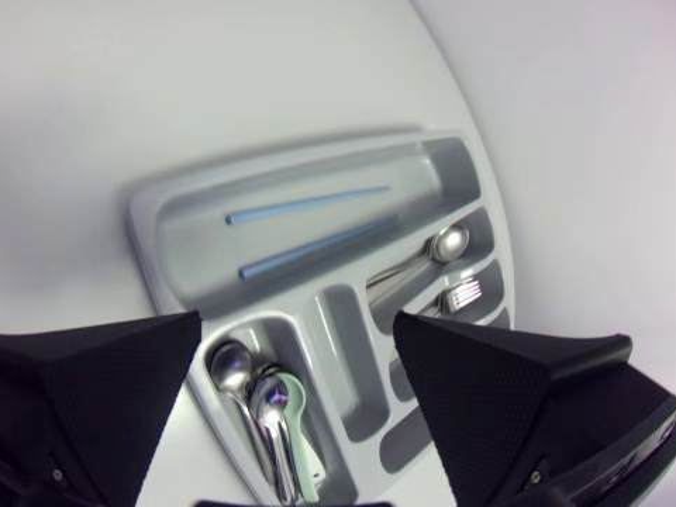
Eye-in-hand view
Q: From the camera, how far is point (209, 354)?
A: About 166 mm.
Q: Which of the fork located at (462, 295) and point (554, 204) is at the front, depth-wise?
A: The fork located at (462, 295).
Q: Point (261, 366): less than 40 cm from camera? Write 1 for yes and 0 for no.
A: 1
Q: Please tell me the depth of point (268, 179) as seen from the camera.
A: About 207 mm.
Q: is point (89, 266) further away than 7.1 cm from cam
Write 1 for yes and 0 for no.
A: 1
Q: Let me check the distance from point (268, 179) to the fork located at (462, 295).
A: About 275 mm.
